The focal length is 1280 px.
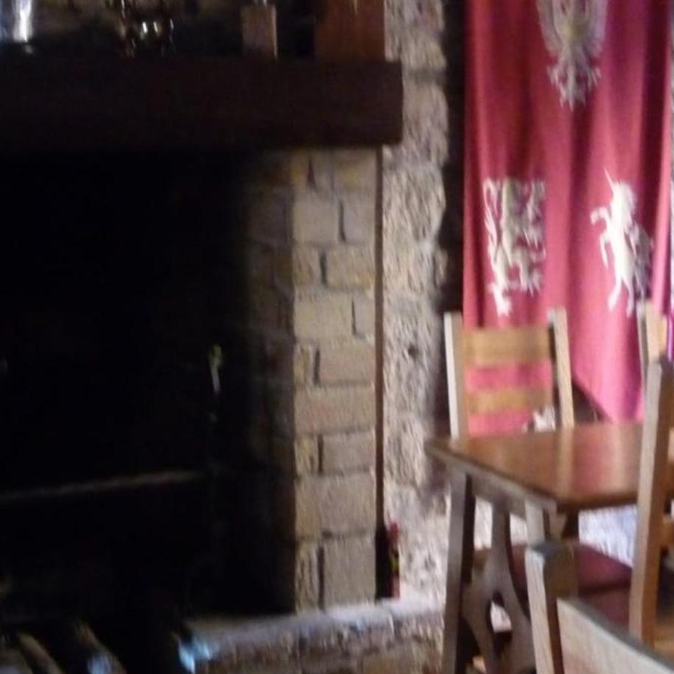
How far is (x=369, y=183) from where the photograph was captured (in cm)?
337

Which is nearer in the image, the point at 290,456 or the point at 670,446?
the point at 670,446

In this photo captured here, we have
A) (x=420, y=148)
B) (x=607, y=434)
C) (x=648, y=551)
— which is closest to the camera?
(x=648, y=551)

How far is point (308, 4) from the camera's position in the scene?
323 centimetres

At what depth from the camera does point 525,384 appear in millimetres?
3745

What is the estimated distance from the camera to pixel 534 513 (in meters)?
2.53

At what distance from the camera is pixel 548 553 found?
51.2 inches

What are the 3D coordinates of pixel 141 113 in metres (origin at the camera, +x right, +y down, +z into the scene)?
(-0.45, -0.52, 2.91)

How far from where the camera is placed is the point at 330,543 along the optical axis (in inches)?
135

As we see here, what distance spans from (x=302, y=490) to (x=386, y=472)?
31 centimetres

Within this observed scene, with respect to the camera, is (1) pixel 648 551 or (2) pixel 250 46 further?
(2) pixel 250 46

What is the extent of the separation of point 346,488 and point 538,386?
59cm

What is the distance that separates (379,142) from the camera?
3214mm

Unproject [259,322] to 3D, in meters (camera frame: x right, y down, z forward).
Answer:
(-0.21, -0.04, 3.49)

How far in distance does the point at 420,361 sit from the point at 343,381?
1.05 feet

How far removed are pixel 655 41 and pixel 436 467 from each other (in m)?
1.41

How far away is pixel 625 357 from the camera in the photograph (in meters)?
3.88

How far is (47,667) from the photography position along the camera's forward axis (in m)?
3.14

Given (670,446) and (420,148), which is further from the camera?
(420,148)

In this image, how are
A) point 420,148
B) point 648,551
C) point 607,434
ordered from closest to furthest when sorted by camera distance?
point 648,551
point 607,434
point 420,148

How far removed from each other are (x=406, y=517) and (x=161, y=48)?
1.46 m

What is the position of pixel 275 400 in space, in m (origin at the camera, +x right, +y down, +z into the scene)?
(-0.17, 0.16, 3.42)

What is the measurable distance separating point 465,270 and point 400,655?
103cm
